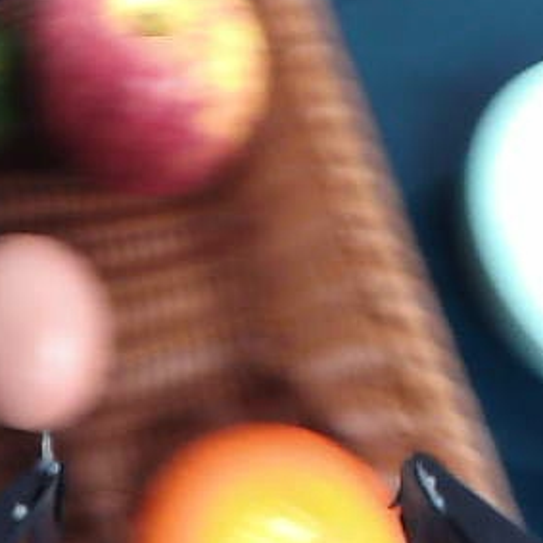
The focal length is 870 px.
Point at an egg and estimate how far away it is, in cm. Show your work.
Position in the image: (29, 315)
Edges: (29, 235), (29, 428)
Size in the image = 428 - 235 = 193 px
True size ≈ 5.9 cm
Distance from the camera = focal length × true size / size in the image = 870 × 5.9 / 193 = 26.6 cm
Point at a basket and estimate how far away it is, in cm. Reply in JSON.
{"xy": [271, 296], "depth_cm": 30.8}
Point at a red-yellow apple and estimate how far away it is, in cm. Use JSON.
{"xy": [148, 41], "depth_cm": 25.5}
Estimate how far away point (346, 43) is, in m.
0.360
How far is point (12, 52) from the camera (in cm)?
27.9
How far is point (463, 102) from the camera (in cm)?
36.4
